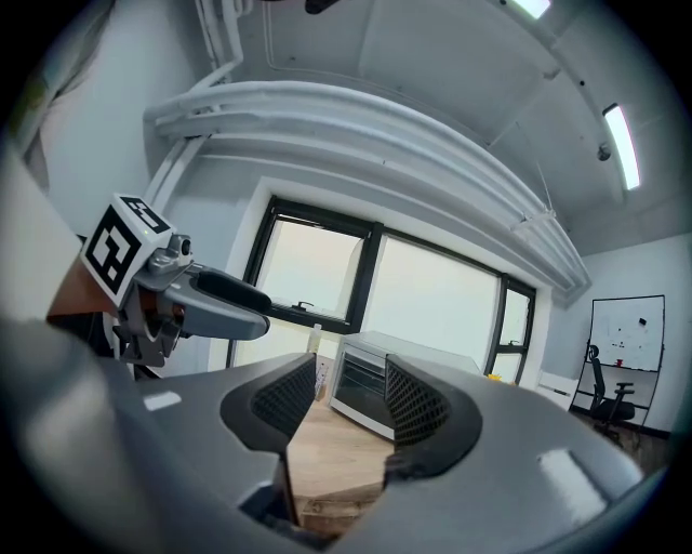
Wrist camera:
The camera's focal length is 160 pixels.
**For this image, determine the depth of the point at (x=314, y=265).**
roughly 1312 mm

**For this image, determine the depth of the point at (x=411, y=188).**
roughly 1097 mm

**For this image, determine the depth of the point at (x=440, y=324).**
roughly 1392 mm

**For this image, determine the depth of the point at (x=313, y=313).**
roughly 1240 mm

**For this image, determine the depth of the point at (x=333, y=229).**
roughly 1315 mm

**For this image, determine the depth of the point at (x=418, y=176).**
roughly 953 mm

